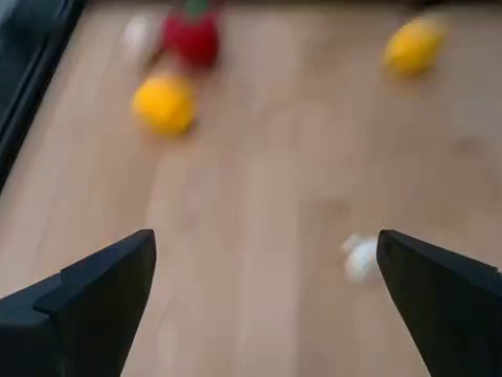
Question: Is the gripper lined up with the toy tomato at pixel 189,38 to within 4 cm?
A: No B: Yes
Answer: A: No

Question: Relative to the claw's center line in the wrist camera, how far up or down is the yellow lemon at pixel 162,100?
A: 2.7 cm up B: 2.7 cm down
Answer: A: 2.7 cm up

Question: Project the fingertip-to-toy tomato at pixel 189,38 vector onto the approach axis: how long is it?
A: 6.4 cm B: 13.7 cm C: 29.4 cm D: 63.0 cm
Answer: C: 29.4 cm

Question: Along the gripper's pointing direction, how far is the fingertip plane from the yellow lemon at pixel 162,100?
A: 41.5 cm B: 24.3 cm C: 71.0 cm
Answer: B: 24.3 cm

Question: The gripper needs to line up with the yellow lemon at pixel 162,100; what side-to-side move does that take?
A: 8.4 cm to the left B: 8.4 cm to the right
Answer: A: 8.4 cm to the left

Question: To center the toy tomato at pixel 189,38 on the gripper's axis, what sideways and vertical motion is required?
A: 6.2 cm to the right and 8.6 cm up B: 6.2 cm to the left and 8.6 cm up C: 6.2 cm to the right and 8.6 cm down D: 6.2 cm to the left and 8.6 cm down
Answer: B: 6.2 cm to the left and 8.6 cm up

